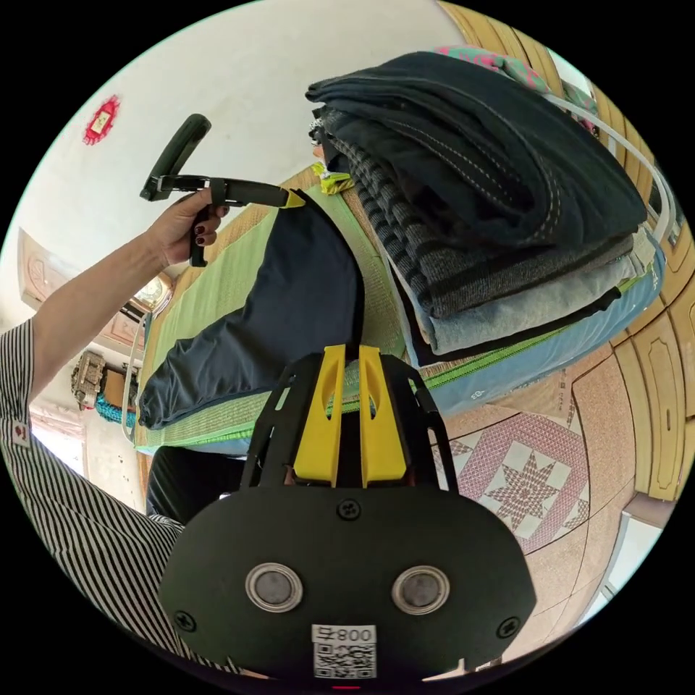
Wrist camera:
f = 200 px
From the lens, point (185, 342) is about 630 millimeters away.
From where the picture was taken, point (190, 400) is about 527 millimeters away.
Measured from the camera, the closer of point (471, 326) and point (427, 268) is point (427, 268).
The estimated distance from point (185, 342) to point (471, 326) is 882 millimeters.
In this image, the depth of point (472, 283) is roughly 124 millimeters.
